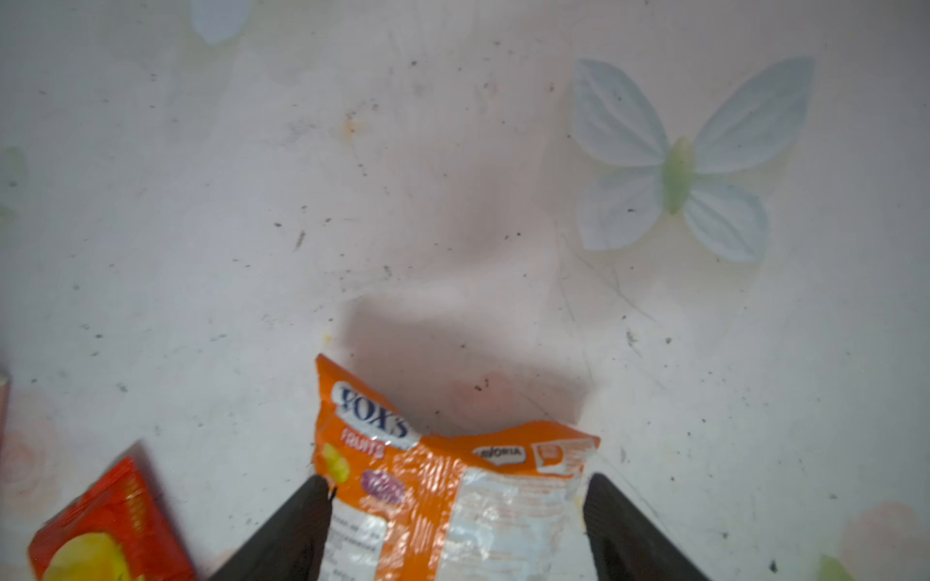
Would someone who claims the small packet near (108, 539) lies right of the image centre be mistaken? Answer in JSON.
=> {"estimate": "yes"}
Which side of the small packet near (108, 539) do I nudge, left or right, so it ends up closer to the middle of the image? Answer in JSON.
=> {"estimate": "left"}
